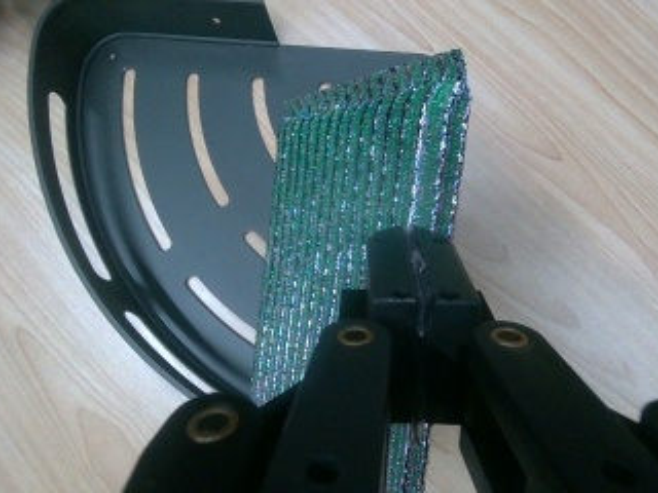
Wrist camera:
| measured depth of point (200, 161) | 26.5 centimeters |
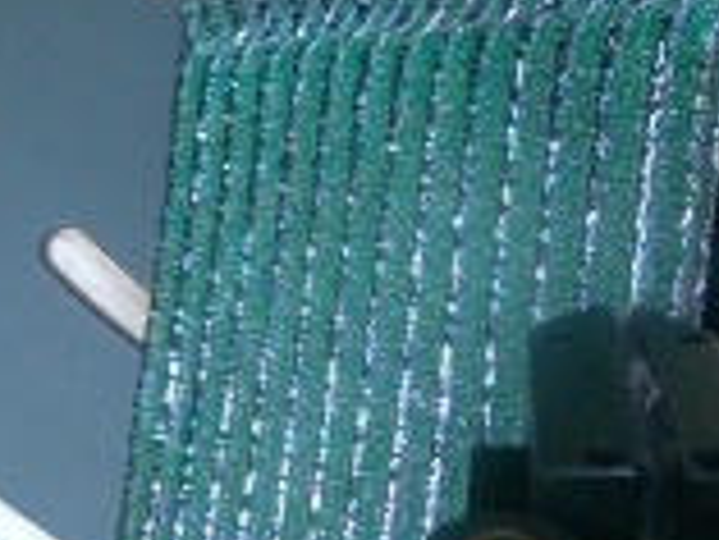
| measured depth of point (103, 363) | 16.9 centimeters |
